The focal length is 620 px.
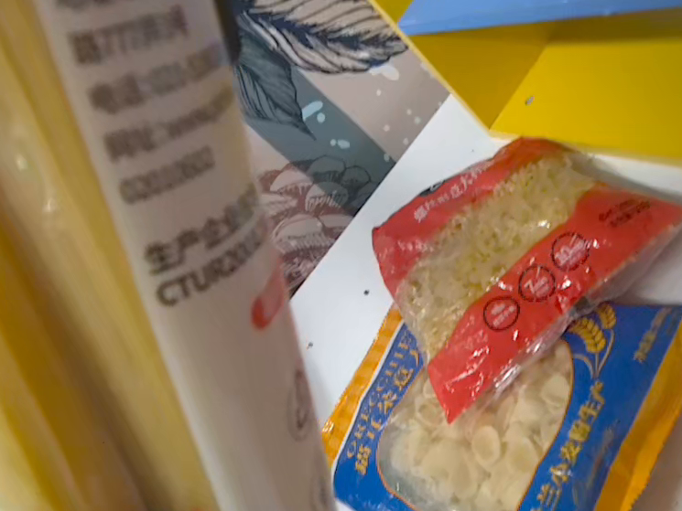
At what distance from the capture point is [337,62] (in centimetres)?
73.6

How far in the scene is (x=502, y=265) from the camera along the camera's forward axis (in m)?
0.37

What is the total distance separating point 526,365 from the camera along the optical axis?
0.34 metres

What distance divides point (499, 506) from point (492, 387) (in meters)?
0.06

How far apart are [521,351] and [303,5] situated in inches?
19.89

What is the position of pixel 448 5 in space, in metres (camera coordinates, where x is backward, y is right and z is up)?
(-0.455, 0.084, 0.179)

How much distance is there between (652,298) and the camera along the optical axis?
1.146 ft

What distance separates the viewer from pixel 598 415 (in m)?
0.29

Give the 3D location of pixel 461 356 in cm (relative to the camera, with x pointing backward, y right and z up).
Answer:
(-35.9, 7.4, -5.5)

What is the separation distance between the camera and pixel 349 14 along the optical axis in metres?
0.72

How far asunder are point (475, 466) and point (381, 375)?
0.414ft

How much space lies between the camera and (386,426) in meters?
0.41

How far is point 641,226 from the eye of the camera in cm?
32.9

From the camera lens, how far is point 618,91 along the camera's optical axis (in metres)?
0.46

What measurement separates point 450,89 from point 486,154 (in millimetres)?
68

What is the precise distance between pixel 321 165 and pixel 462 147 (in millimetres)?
208

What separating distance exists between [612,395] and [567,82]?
1.031ft

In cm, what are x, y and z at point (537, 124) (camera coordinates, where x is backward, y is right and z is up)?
(-52.2, 17.7, 10.9)
